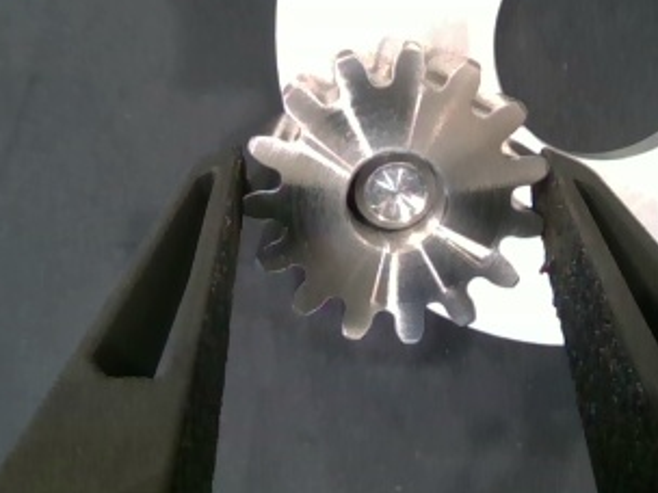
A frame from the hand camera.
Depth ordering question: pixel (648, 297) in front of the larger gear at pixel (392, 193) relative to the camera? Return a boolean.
True
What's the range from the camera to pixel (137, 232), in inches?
6.2 inches
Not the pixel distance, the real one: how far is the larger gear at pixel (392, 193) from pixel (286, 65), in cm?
4.2 centimetres
